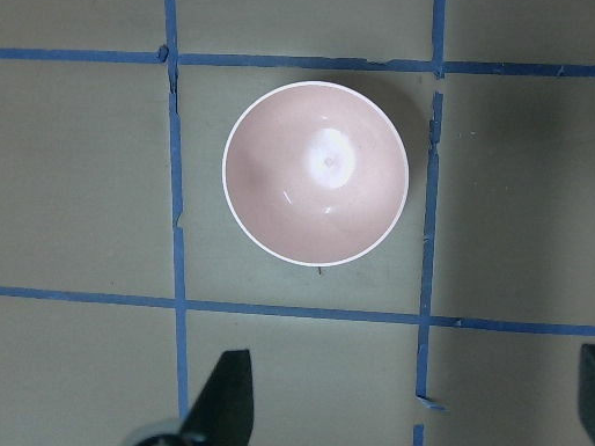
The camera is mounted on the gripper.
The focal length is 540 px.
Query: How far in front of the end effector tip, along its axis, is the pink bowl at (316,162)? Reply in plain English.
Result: Estimated 12.9 inches.
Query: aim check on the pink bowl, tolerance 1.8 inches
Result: No
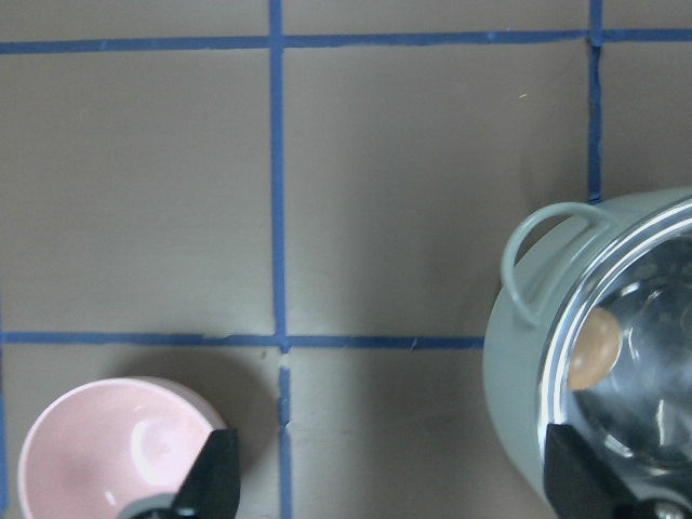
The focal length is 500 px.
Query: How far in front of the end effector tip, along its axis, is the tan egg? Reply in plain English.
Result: Estimated 6.0 inches.
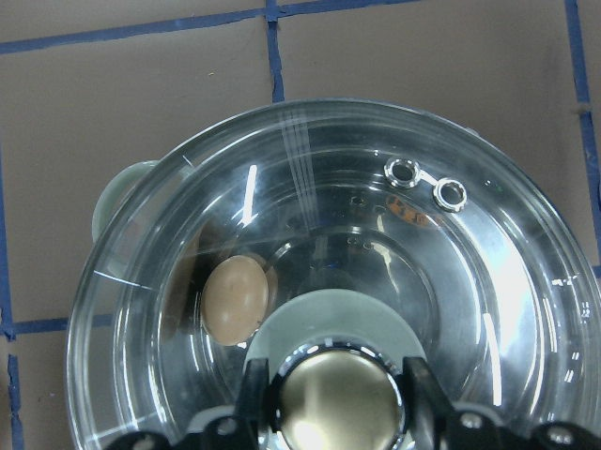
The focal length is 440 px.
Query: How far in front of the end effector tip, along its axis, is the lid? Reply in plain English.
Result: Estimated 3.6 inches.
